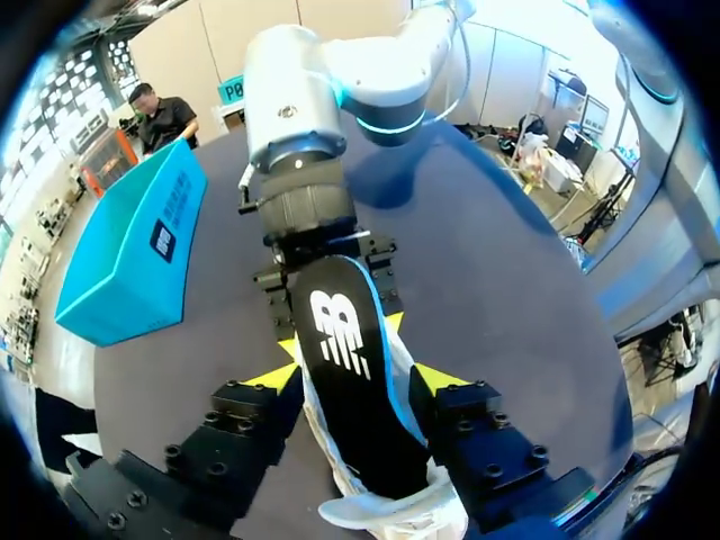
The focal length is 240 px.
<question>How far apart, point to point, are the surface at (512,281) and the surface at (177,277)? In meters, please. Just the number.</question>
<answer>0.496</answer>
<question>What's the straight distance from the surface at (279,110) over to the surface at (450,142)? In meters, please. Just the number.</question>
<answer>0.448</answer>
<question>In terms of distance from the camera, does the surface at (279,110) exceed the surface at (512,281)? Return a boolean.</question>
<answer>false</answer>
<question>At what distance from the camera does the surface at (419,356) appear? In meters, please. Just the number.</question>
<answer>0.245</answer>
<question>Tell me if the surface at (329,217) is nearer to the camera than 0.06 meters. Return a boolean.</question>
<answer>false</answer>
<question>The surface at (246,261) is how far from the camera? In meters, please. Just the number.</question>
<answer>0.326</answer>
